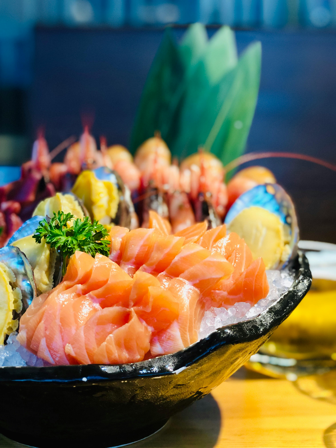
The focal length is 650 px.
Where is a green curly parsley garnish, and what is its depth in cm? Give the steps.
Position in the image: (73, 236)
Edges: (36, 229), (109, 243)
Apparent span = sqrt((109 - 36)^2 + (243 - 229)^2) = 74 px
Physical span ≈ 5.6 cm
Distance = focal length * physical span / apparent span = 650 * 5.6 / 74 = 49.2 cm
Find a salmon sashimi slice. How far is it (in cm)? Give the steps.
Position in the image: (60, 325)
Edges: (40, 357), (79, 288)
Apparent span = sqrt((79 - 40)^2 + (357 - 288)^2) = 79 px
Physical span ≈ 5.4 cm
Distance = focal length * physical span / apparent span = 650 * 5.4 / 79 = 44.4 cm
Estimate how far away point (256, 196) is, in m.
0.638
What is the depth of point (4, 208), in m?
0.710
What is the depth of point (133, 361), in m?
0.440
